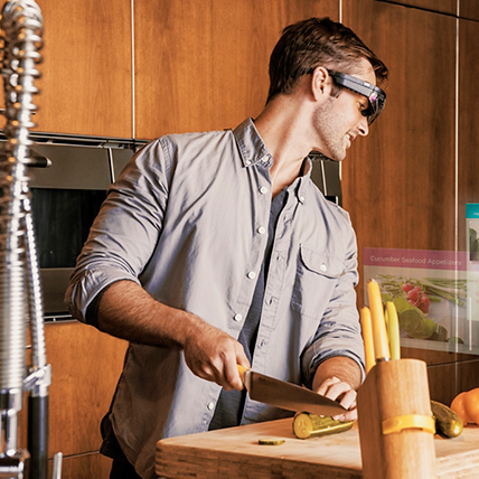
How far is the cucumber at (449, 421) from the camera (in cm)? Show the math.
Edge pixels: (440, 402), (448, 438)
True span: about 5.1 cm
Span in pixels = sqrt((448 - 440)^2 + (438 - 402)^2) = 37 px
Focal length: about 800 px
Distance = focal length * true span / span in pixels = 800 * 5.1 / 37 = 110.3 cm
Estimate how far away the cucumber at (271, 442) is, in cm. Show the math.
Edge pixels: (257, 442), (285, 442)
True span: about 3.6 cm
Span in pixels = 285 - 257 = 28 px
Distance = focal length * true span / span in pixels = 800 * 3.6 / 28 = 102.9 cm
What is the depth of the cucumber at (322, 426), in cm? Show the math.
Edge pixels: (293, 418), (352, 427)
True span: about 8.2 cm
Span in pixels = sqrt((352 - 293)^2 + (427 - 418)^2) = 60 px
Distance = focal length * true span / span in pixels = 800 * 8.2 / 60 = 109.3 cm
